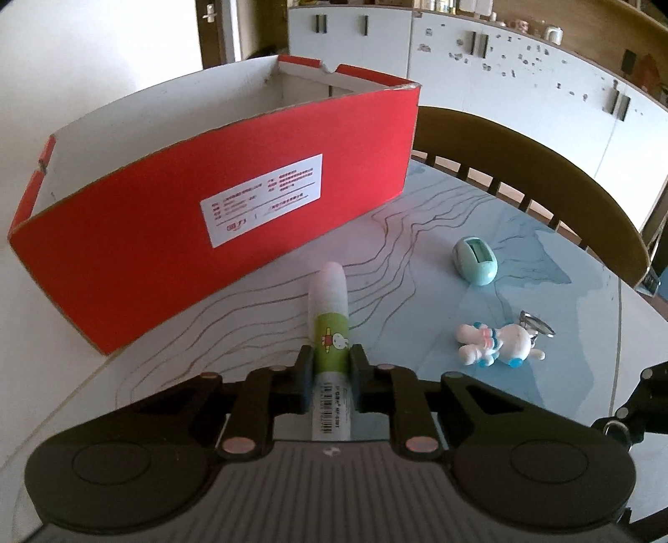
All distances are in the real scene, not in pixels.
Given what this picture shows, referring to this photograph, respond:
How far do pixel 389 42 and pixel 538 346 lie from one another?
1948 mm

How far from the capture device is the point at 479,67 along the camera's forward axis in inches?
49.31

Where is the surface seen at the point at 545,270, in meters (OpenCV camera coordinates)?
(0.179, -0.007, 0.219)

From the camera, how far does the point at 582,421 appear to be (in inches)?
5.23

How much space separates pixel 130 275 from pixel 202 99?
24.1cm

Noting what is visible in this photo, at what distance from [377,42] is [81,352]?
205.0 cm

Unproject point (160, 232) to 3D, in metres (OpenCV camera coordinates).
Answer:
(-0.086, -0.023, 0.141)

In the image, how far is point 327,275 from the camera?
0.190m

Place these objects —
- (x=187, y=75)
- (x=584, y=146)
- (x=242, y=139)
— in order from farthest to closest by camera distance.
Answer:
1. (x=584, y=146)
2. (x=187, y=75)
3. (x=242, y=139)

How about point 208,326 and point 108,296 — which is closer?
point 108,296

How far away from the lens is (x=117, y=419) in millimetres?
60

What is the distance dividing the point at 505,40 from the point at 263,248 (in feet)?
5.658

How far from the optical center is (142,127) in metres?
0.256

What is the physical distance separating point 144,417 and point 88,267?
0.100 metres

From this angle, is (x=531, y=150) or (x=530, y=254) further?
(x=531, y=150)

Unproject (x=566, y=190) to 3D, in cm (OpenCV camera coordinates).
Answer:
(30.7, -11.5, 31.3)

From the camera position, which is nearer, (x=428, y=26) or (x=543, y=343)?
(x=543, y=343)

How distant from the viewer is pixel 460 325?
18.5cm

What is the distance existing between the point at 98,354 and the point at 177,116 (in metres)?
0.252

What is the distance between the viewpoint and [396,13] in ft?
4.249

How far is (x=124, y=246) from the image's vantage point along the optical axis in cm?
13.0

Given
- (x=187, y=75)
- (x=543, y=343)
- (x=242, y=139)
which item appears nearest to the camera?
(x=242, y=139)

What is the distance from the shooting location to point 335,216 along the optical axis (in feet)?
0.765
